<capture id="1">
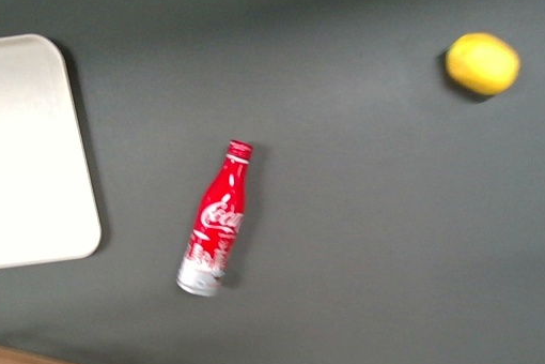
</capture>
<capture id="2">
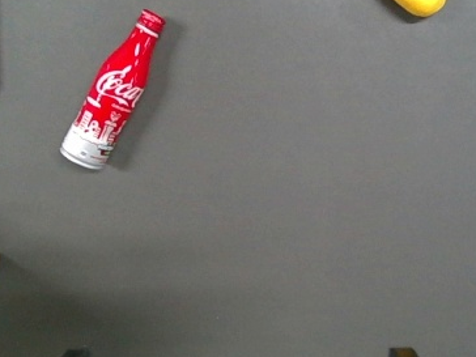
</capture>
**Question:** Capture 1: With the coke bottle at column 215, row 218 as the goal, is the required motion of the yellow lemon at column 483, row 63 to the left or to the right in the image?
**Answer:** left

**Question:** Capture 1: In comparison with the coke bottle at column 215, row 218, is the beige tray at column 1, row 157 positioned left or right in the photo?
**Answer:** left

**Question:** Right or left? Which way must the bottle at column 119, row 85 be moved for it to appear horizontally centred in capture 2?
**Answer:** right

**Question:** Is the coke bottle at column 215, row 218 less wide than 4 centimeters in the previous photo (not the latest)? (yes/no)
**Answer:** no

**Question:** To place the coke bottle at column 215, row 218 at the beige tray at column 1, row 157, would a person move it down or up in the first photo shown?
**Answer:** up

